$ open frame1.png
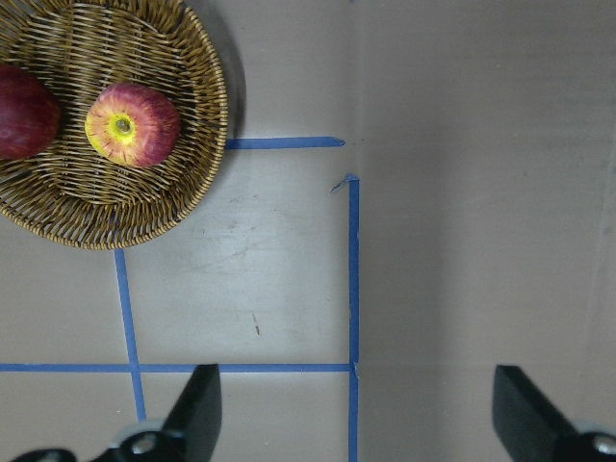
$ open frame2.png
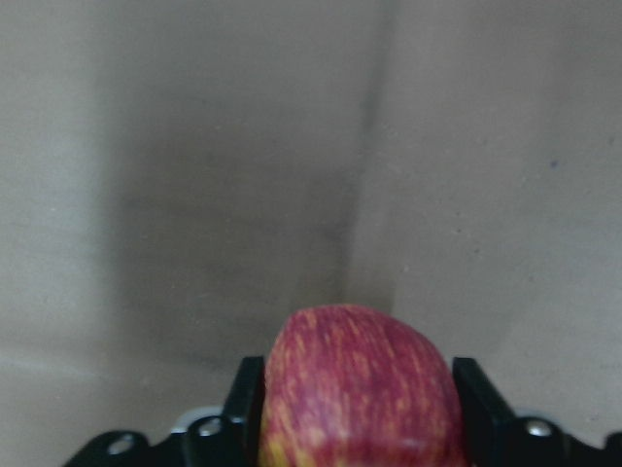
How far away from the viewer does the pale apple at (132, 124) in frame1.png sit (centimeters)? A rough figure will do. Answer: Roughly 36 centimetres.
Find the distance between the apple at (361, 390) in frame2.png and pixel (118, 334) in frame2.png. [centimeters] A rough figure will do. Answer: Roughly 10 centimetres.
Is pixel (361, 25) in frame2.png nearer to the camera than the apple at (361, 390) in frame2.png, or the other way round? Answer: The apple at (361, 390) in frame2.png.
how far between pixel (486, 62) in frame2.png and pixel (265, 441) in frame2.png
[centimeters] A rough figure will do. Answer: Roughly 12 centimetres.
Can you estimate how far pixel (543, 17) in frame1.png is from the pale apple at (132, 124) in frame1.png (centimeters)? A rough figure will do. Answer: Roughly 36 centimetres.
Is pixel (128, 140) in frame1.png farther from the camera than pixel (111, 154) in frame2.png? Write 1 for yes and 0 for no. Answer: 1
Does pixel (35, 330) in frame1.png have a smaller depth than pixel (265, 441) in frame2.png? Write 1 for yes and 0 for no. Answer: 0
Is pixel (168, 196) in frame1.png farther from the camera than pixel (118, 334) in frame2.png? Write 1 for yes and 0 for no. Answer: 1
